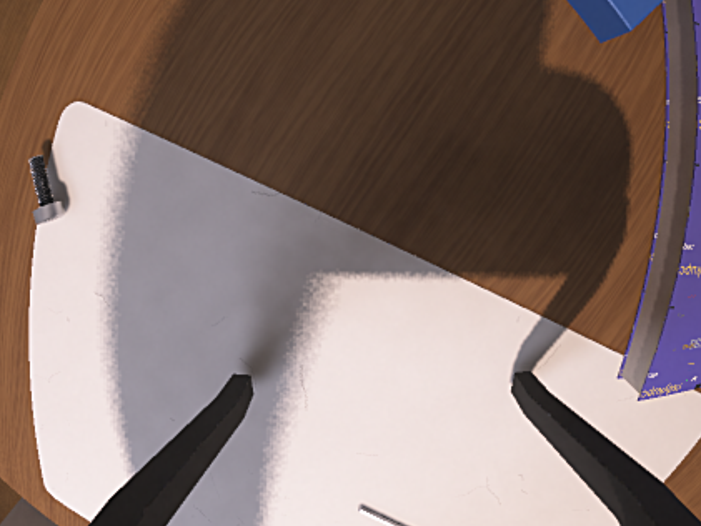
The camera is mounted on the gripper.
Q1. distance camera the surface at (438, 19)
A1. It's about 11.5 centimeters away.

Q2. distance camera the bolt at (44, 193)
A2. It's about 13.0 centimeters away.

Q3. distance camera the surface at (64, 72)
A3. It's about 12.4 centimeters away.

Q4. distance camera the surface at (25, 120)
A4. It's about 13.0 centimeters away.

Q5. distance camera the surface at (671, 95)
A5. It's about 11.1 centimeters away.

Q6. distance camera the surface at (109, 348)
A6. It's about 16.0 centimeters away.

